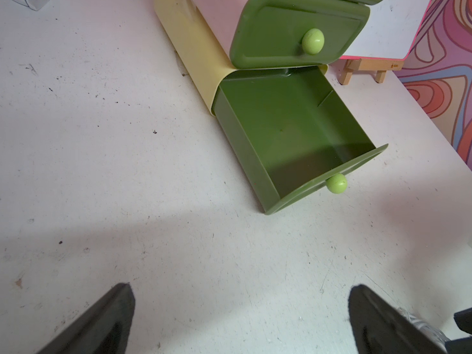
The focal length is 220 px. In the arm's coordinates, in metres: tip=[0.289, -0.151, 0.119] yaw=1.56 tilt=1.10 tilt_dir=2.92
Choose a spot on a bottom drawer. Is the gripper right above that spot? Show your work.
Bottom drawer: pixel (247, 153)
Spot straight below the gripper: (198, 311)
Offset right in the image ≈ 0.029 m
Offset up in the image ≈ 0.132 m
Image right, in the arm's axes = (cos(yaw), sin(yaw)) = (cos(1.56), sin(1.56)) = (0.011, 1.000)
Image up, in the arm's axes = (-sin(yaw), cos(yaw)) = (-1.000, 0.011)
Move = offset right * image right + offset up * image up = 0.029 * (0.011, 1.000) + 0.132 * (-1.000, 0.011) = (-0.132, 0.030) m
Goal = tip + move = (0.289, -0.151) + (-0.132, 0.030) = (0.157, -0.121) m
Length of the move = sqrt((-0.132)^2 + 0.030^2) = 0.135 m
Lined up (within 0.02 m)? 0.135 >= 0.02, so no
